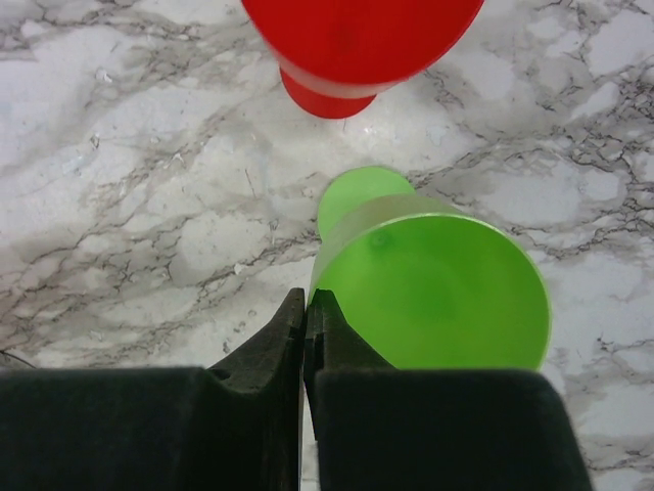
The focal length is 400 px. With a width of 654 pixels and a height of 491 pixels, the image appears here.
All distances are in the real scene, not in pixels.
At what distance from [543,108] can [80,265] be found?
361 millimetres

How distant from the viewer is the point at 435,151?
0.971 ft

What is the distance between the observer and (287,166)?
29.1cm

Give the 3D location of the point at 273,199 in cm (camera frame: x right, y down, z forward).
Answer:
(-4.1, -3.5, 29.5)

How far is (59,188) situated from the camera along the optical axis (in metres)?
0.28

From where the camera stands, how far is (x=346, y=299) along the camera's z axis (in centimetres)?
18.9

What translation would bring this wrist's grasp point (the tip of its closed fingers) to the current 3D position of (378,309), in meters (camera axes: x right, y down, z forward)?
(0.030, 0.011, 0.042)

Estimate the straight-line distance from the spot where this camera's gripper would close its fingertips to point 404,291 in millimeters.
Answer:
61

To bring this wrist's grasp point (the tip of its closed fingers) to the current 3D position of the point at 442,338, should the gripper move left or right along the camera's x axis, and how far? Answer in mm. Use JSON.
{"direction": "right", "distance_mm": 58}

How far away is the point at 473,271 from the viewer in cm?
17.3

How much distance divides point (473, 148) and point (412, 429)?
0.975ft

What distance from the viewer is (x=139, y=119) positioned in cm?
27.7

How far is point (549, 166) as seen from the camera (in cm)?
30.4

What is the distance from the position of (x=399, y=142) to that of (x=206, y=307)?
0.19 meters

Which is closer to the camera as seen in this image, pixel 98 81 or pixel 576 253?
pixel 98 81

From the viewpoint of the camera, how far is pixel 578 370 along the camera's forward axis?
34.2cm

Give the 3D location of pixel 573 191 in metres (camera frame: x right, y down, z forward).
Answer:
(0.190, -0.043, 0.309)

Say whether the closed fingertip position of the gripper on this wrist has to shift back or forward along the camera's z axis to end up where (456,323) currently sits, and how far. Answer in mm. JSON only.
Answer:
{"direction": "forward", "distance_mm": 30}

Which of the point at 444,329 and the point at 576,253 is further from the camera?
the point at 576,253

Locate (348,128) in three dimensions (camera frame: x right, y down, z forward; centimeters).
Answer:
(1.4, -8.5, 28.8)

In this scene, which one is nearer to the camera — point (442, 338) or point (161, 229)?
point (442, 338)

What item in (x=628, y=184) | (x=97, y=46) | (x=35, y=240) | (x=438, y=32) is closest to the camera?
(x=438, y=32)

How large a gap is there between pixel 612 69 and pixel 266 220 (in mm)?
278

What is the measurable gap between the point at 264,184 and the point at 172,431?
0.27 m

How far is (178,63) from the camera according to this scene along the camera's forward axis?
0.891 ft

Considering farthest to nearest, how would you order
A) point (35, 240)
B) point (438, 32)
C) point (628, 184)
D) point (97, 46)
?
point (628, 184)
point (35, 240)
point (97, 46)
point (438, 32)

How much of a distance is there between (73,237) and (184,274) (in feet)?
0.27
